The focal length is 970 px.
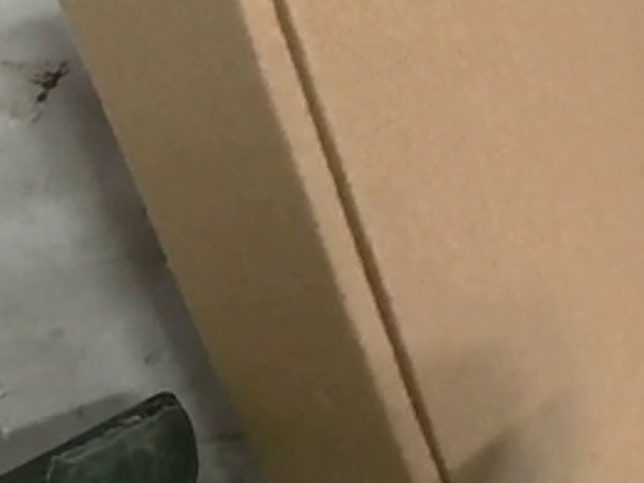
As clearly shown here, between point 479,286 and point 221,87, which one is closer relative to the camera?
point 221,87

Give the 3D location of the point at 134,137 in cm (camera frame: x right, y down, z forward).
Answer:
(-2.4, -1.3, 13.2)

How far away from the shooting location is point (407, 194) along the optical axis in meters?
0.136

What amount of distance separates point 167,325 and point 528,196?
66mm

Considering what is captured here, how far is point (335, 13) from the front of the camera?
0.126 metres

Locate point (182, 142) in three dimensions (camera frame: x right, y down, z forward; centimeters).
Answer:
(-1.7, -1.2, 12.8)

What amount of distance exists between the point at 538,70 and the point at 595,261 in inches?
1.58

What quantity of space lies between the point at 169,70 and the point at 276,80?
1.4 centimetres

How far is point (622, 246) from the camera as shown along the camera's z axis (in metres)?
0.200

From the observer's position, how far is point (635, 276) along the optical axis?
0.204m

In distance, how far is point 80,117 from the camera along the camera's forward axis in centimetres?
16.2

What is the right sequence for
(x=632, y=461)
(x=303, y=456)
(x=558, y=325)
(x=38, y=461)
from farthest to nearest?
1. (x=632, y=461)
2. (x=558, y=325)
3. (x=303, y=456)
4. (x=38, y=461)

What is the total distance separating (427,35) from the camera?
0.144 metres

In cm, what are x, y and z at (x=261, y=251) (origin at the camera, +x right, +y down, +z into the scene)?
(-0.7, 0.1, 12.9)

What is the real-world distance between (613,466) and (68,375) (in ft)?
0.339

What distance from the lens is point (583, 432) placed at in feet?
0.573

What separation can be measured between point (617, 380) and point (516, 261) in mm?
48

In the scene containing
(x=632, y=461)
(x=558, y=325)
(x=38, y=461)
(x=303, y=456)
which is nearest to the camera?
(x=38, y=461)

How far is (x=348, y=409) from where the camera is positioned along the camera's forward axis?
0.437ft

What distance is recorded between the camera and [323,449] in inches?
5.47

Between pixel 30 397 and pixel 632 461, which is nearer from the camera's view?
pixel 30 397

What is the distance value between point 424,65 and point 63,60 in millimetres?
58

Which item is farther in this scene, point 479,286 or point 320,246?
point 479,286
